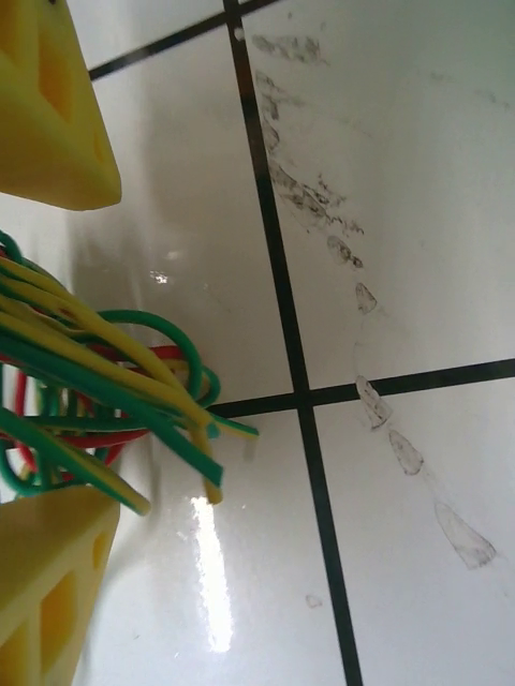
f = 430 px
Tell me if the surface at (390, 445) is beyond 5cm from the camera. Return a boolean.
True
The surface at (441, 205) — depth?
Roughly 9.4cm from the viewpoint.
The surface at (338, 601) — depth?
Around 9.9cm.
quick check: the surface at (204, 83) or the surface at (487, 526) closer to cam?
Pretty sure it's the surface at (487, 526).
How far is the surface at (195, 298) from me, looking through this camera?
Depth: 11.0cm.
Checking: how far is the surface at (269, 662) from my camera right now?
Its depth is about 10.4cm.
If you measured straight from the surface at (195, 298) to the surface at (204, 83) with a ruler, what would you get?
It's about 5.7cm.
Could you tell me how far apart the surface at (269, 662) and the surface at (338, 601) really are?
Around 2.5cm, point to point.
